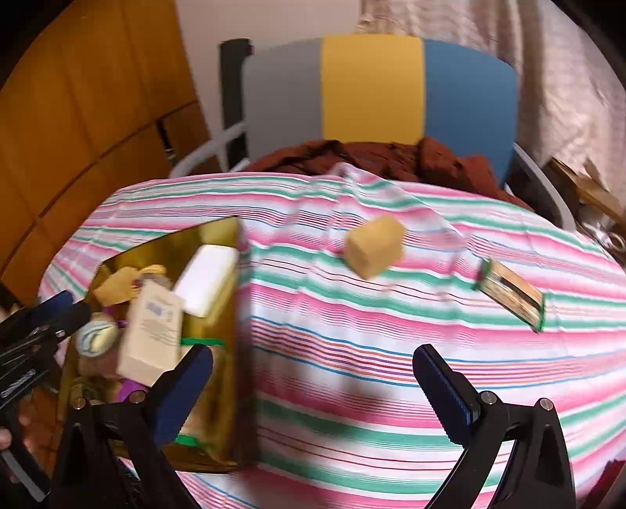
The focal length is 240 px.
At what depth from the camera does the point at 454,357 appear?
0.197 metres

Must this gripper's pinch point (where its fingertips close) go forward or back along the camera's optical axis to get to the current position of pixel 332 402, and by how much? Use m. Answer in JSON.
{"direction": "forward", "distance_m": 0.057}

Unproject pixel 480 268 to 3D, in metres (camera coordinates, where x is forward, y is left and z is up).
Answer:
(0.261, -0.222, 0.007)

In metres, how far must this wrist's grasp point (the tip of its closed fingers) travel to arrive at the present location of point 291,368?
0.096

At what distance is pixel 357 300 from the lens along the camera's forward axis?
9.95 inches

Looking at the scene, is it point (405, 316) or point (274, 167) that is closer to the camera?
point (405, 316)

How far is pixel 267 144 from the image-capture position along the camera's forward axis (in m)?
0.939

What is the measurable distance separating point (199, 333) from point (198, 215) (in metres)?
0.253

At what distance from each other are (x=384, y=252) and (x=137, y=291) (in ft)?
0.946

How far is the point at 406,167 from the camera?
0.607 metres

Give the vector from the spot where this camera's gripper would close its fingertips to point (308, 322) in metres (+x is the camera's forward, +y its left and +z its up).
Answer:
(0.107, 0.005, -0.012)

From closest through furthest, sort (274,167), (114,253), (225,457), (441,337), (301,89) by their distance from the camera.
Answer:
(225,457)
(441,337)
(114,253)
(274,167)
(301,89)

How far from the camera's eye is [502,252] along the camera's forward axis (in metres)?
0.270

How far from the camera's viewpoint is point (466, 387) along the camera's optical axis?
6.8 centimetres

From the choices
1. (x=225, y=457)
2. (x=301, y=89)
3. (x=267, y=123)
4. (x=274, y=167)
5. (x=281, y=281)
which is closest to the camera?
(x=225, y=457)

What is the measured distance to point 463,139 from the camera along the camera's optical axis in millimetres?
640

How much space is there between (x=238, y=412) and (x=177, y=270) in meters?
0.244

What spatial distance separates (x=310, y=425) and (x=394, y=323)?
0.129 meters

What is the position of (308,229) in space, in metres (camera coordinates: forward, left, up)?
(0.327, 0.005, 0.061)

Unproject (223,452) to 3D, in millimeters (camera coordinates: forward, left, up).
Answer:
(160, 79, -159)

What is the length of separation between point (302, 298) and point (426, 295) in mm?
137

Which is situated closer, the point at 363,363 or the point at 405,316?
the point at 363,363

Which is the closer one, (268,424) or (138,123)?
(268,424)

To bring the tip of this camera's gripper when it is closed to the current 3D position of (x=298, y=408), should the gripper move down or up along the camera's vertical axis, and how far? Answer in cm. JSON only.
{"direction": "down", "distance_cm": 7.9}

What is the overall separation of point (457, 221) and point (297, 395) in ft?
1.067

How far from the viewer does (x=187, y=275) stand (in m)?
0.274

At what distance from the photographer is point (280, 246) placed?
313mm
